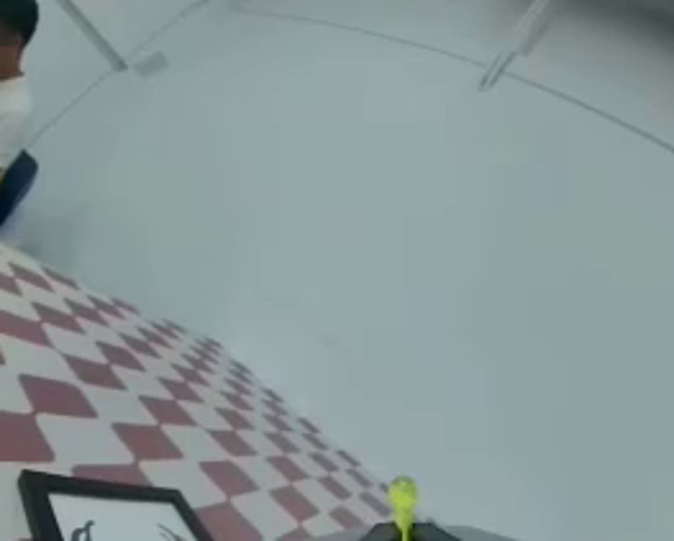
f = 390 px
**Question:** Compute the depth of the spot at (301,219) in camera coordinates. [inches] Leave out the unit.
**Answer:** 51.4

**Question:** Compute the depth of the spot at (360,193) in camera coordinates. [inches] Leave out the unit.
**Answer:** 50.0

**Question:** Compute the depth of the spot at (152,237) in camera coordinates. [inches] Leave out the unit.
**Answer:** 59.7

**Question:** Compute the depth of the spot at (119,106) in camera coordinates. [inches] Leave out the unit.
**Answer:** 81.8

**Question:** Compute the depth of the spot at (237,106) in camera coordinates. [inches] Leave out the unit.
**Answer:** 66.2

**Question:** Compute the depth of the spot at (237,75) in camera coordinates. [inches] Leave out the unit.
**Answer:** 70.5

